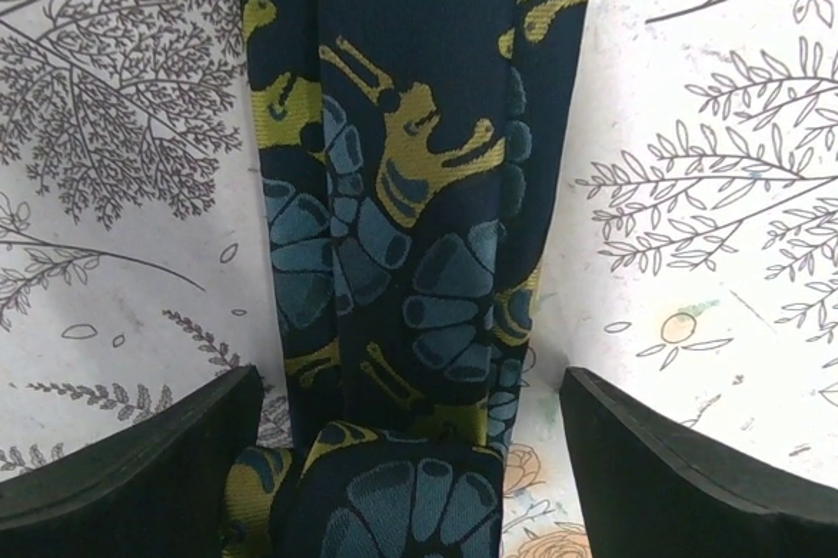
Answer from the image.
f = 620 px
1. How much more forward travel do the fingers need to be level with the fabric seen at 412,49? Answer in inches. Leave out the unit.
0.8
